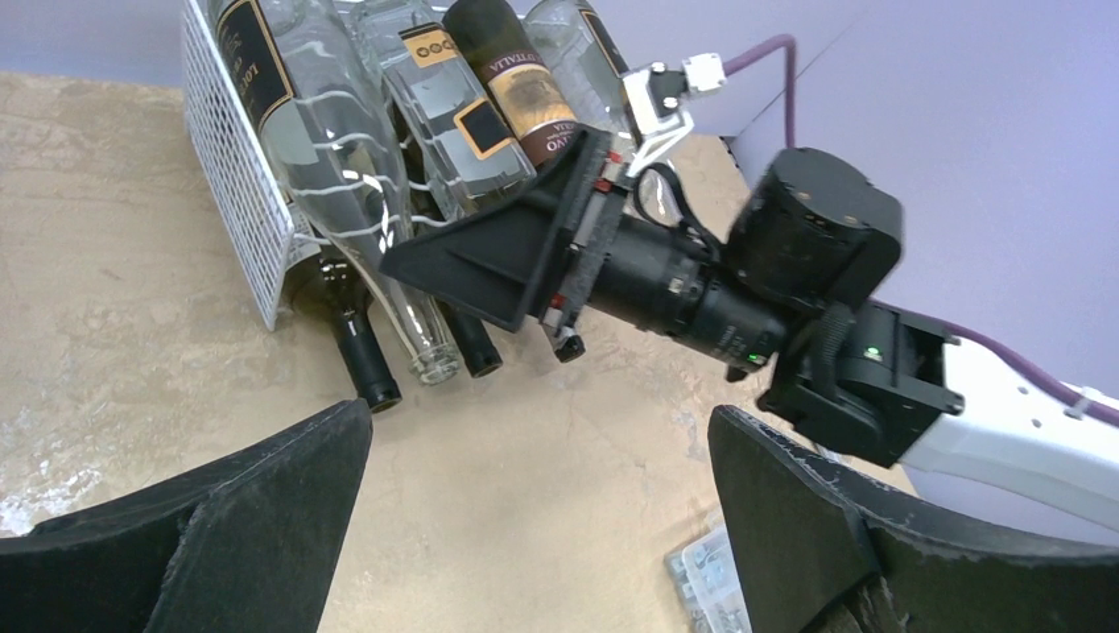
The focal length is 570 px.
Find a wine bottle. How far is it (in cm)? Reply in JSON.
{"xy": [479, 168], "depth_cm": 39.8}
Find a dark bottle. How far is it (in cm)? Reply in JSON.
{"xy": [323, 286], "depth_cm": 41.6}
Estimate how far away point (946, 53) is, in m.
0.725
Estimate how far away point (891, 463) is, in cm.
28.1
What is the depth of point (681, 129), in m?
0.304
